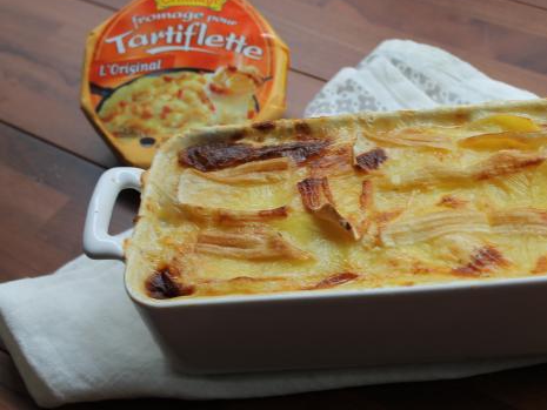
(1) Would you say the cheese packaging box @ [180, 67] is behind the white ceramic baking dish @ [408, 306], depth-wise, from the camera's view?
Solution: Yep
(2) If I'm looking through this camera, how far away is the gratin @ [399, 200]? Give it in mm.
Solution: Approx. 669 millimeters
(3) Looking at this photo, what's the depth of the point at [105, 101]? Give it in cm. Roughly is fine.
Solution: Approx. 84 centimeters
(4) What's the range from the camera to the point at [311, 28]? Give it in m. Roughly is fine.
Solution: Approx. 0.94 meters
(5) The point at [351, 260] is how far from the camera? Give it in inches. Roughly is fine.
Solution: Approx. 25 inches
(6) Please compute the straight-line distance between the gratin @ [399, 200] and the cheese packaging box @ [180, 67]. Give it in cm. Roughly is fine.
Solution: Approx. 24 centimeters
